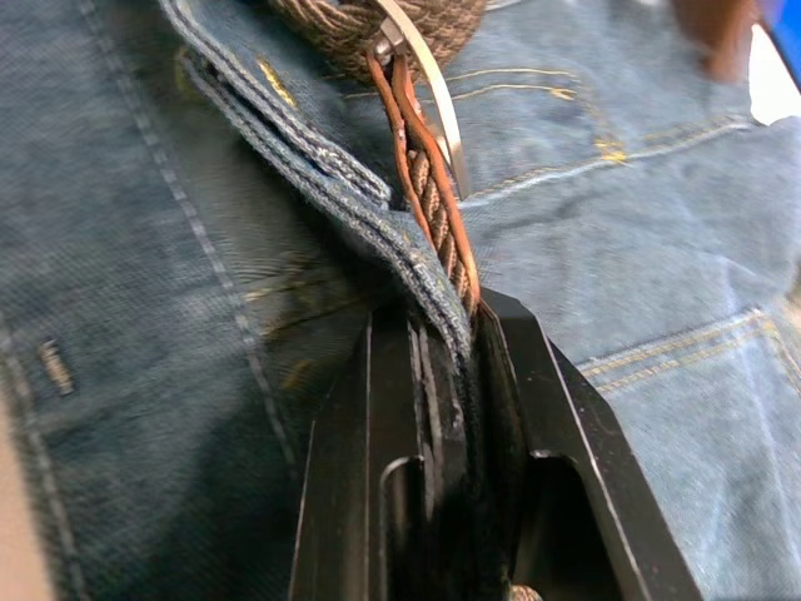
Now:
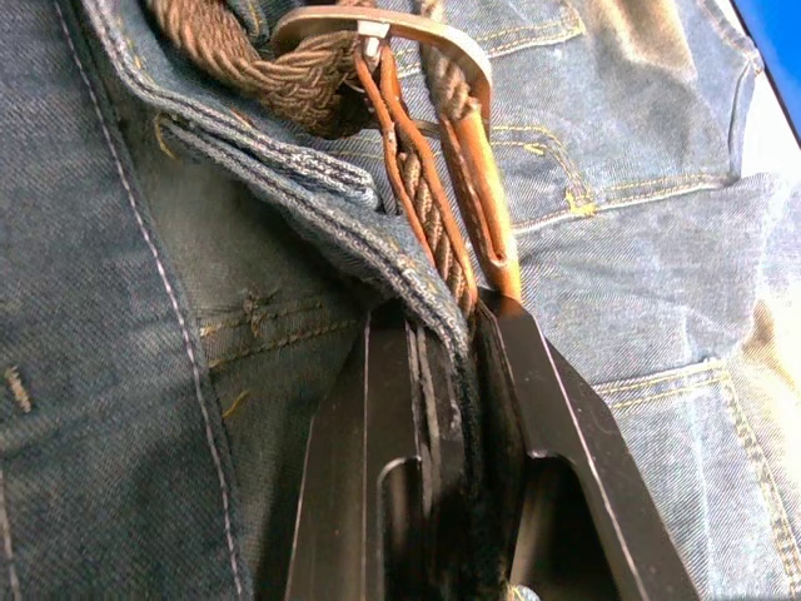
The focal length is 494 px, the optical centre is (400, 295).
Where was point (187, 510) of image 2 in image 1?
[256, 489]
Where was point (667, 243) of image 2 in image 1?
[695, 194]
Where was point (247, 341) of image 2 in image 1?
[296, 306]
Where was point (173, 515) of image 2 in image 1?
[242, 495]
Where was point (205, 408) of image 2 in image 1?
[263, 380]
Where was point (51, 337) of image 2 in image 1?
[87, 306]
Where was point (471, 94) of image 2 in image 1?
moved
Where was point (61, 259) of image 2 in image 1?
[88, 220]
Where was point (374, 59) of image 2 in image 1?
moved
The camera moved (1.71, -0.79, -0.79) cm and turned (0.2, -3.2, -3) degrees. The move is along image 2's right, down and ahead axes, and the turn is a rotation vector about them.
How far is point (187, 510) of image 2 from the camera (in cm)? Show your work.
Match in image 1: (256, 489)
Lens distortion: small
Corrected for the turn = (256, 489) rotated by (-0.2, 3.2, 3) degrees = (276, 481)
Parallax in x = 276 - 187 = 89 px
Pixels from centre = 276 - 400 = -124 px
Depth = (focal length * move right - pixels from centre * move ahead) / parallax = (494 * 1.71 - (-124) * (-0.79)) / 89 = (844.74 - 97.96) / 89 = 746.78 / 89 = 8.4 cm
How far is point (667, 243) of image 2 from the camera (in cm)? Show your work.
Match in image 1: (695, 194)
Lens distortion: small
Corrected for the turn = (695, 194) rotated by (-0.2, 3.2, 3) degrees = (739, 209)
Parallax in x = 739 - 667 = 72 px
Pixels from centre = 739 - 400 = 339 px
Depth = (focal length * move right - pixels from centre * move ahead) / parallax = (494 * 1.71 - 339 * (-0.79)) / 72 = (844.74 - (-267.81)) / 72 = 1112.55 / 72 = 15.5 cm
